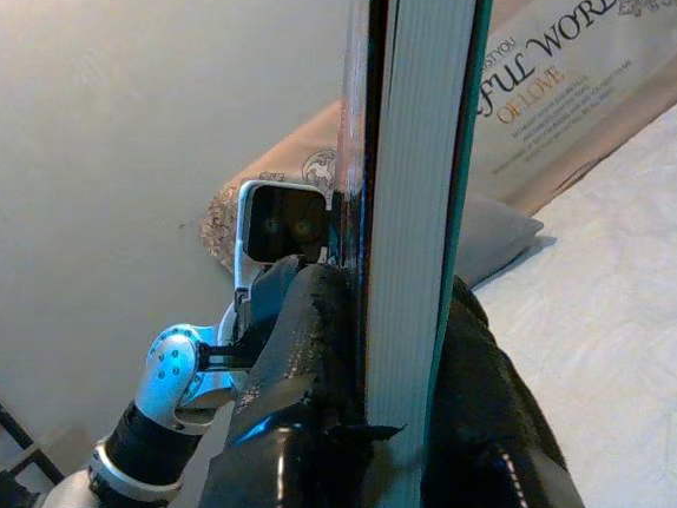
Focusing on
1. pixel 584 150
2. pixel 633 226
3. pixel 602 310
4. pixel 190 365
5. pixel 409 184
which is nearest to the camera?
pixel 409 184

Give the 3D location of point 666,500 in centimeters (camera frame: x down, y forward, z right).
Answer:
(17.5, 34.3, 23.3)

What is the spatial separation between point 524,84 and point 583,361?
29.00 inches

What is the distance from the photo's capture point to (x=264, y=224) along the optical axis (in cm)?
26.4

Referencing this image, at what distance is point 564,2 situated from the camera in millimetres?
1063

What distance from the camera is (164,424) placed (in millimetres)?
319

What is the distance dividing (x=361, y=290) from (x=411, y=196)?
0.045 ft

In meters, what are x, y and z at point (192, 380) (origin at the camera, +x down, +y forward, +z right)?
(0.080, 0.302, -0.092)

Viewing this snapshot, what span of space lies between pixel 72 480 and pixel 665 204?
820 mm

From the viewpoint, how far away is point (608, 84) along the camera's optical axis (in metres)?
1.048

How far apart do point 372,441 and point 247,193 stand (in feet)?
0.707

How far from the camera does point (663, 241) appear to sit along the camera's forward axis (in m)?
0.642

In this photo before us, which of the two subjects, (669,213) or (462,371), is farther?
(669,213)

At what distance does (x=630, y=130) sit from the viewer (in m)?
1.039

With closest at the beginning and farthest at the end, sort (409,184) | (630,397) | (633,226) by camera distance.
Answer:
(409,184)
(630,397)
(633,226)

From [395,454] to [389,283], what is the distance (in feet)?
0.075

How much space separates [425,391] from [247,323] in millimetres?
199

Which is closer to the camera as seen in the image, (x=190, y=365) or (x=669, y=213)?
(x=190, y=365)

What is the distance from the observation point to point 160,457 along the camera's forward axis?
1.070 feet

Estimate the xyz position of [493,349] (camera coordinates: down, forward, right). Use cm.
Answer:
(1.4, 6.9, 2.2)

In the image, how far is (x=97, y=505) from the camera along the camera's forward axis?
12.56 inches

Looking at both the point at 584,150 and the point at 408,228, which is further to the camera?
the point at 584,150

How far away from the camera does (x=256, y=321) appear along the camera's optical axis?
240 millimetres
